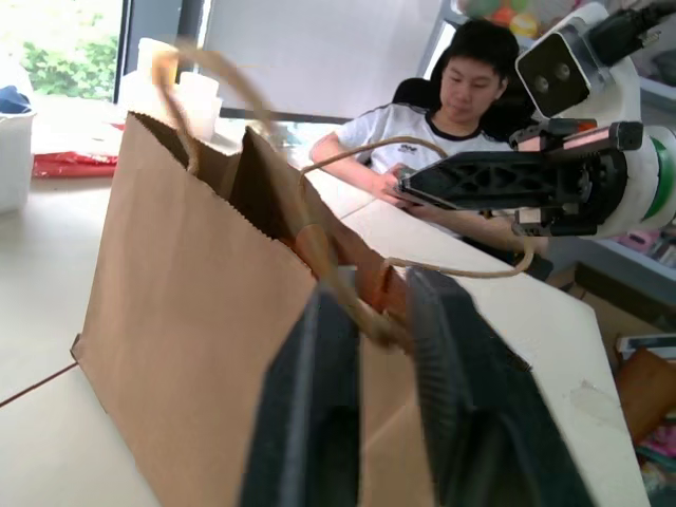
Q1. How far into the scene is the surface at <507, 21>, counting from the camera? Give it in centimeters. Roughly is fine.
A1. It's about 130 cm away.

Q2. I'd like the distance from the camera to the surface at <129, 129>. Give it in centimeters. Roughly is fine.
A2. Its depth is about 20 cm.

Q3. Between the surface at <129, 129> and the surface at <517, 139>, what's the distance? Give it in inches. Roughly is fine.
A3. Around 8 in, point to point.

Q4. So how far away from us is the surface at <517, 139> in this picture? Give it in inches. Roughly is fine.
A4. The depth is 9 in.

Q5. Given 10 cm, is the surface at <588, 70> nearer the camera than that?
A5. no

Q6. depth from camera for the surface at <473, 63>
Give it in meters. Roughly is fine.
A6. About 0.91 m.

